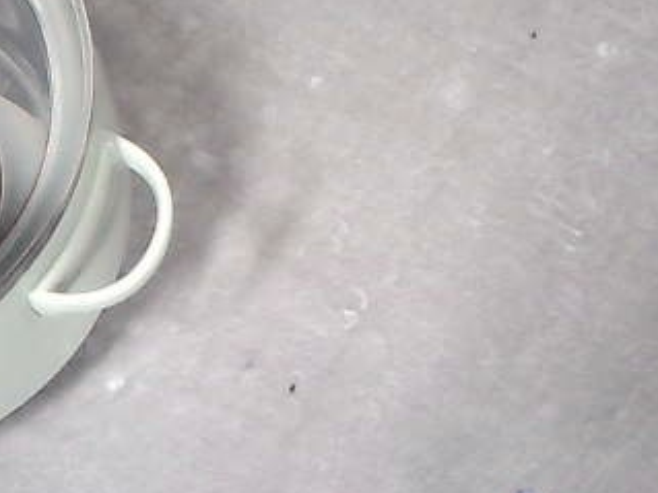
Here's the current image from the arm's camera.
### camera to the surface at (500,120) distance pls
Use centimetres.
Approx. 51.4 centimetres

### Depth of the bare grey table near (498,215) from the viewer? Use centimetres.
Approx. 49.5 centimetres

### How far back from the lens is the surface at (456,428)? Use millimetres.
Approx. 454 millimetres

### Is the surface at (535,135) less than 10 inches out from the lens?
No

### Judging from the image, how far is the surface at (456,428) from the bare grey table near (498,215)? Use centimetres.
Approx. 11.4 centimetres

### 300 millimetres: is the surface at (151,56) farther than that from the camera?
Yes

